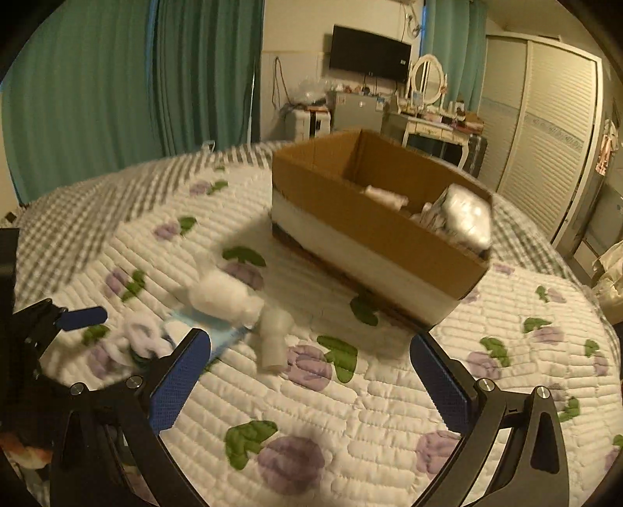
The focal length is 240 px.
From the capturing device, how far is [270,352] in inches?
6.99

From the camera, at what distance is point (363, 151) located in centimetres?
33.2

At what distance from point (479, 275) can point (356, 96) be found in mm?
1786

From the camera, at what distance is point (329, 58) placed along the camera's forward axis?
4.789 ft

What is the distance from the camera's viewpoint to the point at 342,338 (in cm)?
20.8

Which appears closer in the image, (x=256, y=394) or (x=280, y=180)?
(x=256, y=394)

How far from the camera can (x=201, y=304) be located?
0.575ft

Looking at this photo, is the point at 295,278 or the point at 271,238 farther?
the point at 271,238

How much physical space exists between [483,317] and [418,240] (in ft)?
0.543

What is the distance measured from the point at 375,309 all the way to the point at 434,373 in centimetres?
15.6

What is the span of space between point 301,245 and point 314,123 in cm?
155.8

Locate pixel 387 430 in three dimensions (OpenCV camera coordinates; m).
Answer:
(0.057, 0.125, 0.140)

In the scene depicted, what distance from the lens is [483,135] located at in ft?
5.835

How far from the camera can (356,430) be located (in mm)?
141

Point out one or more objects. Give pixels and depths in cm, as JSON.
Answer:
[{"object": "cardboard box", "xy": [374, 229], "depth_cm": 18.7}]

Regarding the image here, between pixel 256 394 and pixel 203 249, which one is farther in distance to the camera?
pixel 203 249

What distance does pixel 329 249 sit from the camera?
232 millimetres

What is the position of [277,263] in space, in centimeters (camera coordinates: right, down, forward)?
(-3.6, 0.2, 26.4)
